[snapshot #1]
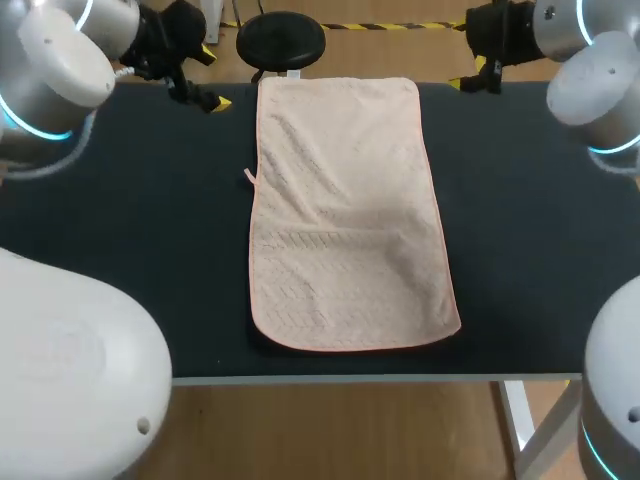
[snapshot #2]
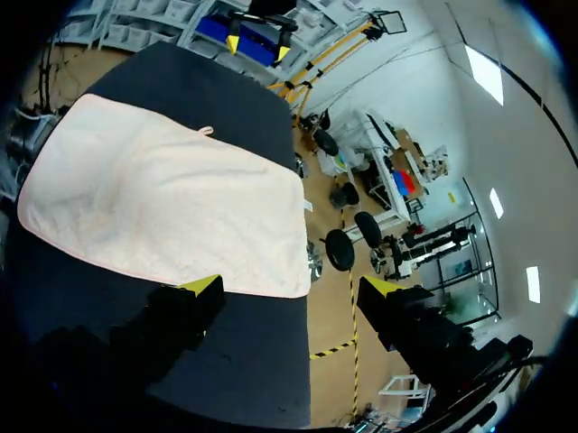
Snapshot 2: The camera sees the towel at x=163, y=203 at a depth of 0.268 meters.
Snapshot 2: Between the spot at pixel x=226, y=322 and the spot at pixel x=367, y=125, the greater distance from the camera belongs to the spot at pixel x=367, y=125.
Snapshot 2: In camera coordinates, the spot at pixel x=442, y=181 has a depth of 3.252 meters.
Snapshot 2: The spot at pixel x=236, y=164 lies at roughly 0.407 meters from the camera.
